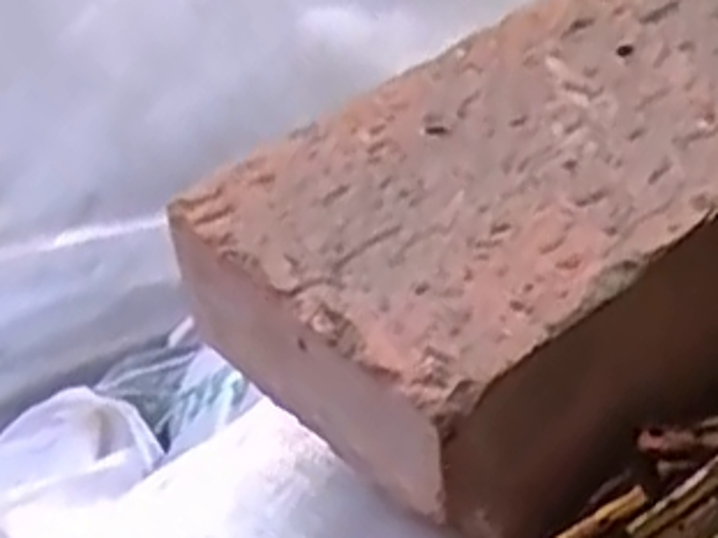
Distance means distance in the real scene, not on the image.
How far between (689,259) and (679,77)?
7.3cm

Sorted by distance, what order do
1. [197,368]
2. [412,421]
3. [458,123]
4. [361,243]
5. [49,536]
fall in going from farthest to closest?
[197,368], [49,536], [458,123], [361,243], [412,421]

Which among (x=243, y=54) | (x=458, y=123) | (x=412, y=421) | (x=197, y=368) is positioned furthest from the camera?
(x=197, y=368)

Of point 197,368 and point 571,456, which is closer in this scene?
point 571,456

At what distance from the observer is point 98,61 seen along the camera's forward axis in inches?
20.27

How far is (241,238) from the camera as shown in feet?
1.18

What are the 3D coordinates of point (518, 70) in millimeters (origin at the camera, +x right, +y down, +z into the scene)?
(49, -61, 413)

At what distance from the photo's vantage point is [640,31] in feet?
1.39

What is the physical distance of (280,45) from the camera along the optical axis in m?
0.59

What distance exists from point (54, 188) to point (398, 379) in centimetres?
28.1

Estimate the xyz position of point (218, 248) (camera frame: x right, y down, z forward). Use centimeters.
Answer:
(-3.7, -0.5, 36.0)

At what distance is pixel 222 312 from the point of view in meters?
0.38

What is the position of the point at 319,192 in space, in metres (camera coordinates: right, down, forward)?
(-0.011, -0.021, 0.372)

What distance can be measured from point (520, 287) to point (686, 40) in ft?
0.41

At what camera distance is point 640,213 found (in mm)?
358

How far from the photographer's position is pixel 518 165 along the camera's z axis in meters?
0.38

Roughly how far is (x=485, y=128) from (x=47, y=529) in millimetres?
193

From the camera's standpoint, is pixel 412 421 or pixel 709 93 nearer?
pixel 412 421

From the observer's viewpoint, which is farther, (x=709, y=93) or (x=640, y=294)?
(x=709, y=93)

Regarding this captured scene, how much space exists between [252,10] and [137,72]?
0.06 meters

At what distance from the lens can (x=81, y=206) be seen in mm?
593

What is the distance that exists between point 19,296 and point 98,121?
0.14 metres

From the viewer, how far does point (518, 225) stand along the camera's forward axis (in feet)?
1.18
